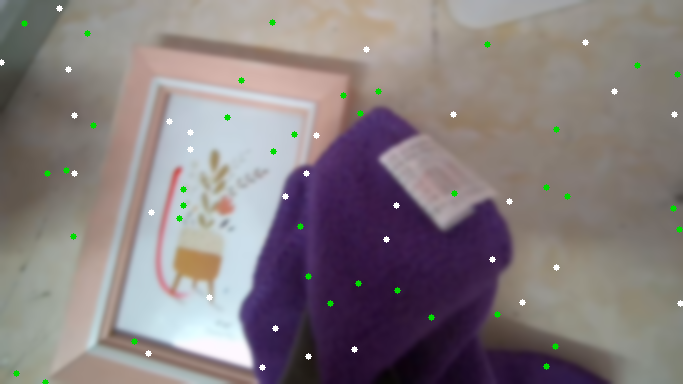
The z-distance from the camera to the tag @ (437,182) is seven centimetres.
